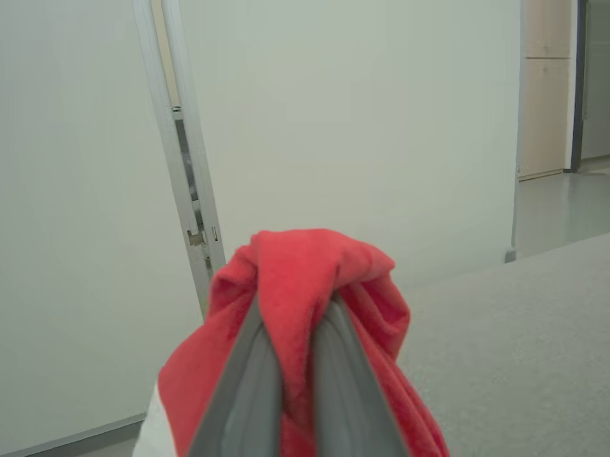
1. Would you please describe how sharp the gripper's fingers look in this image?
The gripper's fingers look blurry and out of focus.
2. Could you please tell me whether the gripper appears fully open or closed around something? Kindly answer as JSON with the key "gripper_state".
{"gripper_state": "closed around something"}
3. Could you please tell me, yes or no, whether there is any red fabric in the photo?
Yes, there is red fabric in the photo.
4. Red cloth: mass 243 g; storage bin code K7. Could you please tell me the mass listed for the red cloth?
243 g
5. Which has the larger depth value, the spot at pixel (148, 278) or the spot at pixel (436, 65)?
The spot at pixel (436, 65)
